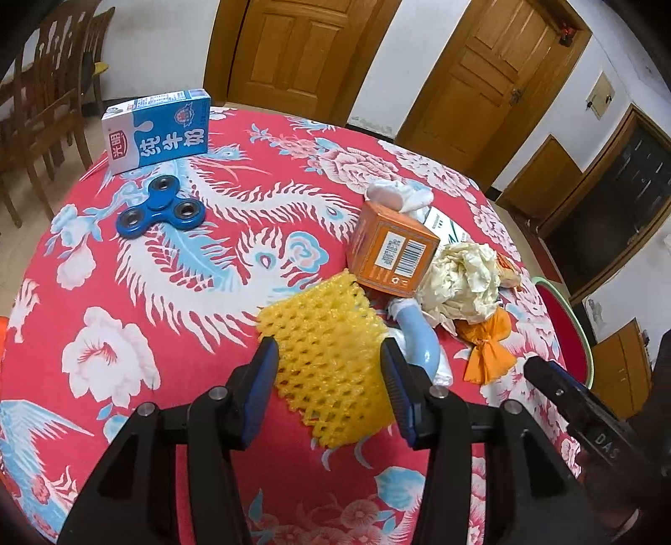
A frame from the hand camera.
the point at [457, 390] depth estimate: 6 in.
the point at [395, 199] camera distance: 7 in.
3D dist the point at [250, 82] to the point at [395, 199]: 74 in.
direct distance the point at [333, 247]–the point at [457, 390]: 6 in.
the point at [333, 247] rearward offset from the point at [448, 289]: 2 in.
